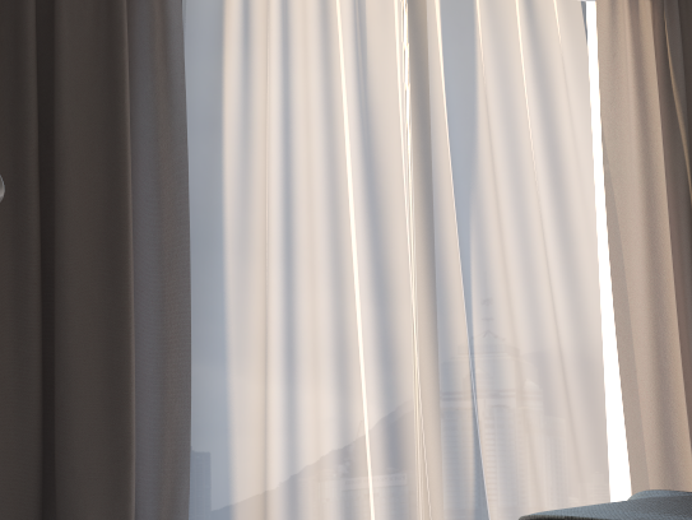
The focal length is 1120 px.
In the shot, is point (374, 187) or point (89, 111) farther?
point (374, 187)

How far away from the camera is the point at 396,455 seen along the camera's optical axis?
11.4ft

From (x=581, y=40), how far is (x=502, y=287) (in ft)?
3.22

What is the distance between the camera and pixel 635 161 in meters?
3.96

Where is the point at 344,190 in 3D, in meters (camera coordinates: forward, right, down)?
(3.52, 0.00, -0.21)

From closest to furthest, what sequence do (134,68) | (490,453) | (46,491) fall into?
1. (46,491)
2. (134,68)
3. (490,453)

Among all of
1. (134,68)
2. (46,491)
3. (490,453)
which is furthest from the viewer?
(490,453)

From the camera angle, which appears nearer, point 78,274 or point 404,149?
point 78,274

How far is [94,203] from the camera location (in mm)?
3225

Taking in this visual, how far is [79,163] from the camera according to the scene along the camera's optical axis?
3217 mm

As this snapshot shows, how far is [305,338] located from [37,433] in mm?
786

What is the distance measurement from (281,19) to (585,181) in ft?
3.80

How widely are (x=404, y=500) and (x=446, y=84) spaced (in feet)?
4.53

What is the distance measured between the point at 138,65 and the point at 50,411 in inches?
39.2

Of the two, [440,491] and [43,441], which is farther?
[440,491]

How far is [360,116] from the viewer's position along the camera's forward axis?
3676 millimetres

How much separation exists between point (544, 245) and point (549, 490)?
830mm

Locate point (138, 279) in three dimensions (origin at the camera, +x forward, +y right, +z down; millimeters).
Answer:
(3282, -561, 58)

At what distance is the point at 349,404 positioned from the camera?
3425 millimetres

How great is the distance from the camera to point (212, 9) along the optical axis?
11.5 ft

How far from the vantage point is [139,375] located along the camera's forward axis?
127 inches

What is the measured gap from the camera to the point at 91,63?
3.31 m

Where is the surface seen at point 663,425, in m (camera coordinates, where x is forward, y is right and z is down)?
(3.78, 1.10, 0.58)
